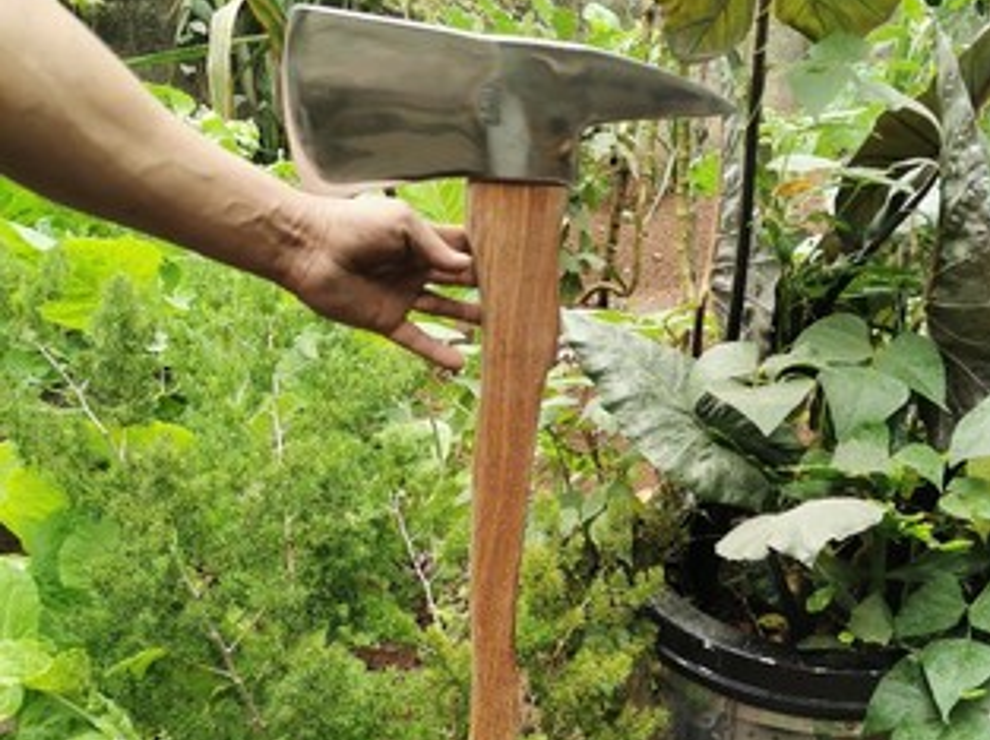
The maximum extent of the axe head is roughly 0.32 meters.
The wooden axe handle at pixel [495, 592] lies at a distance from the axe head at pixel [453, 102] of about 0.39 meters.
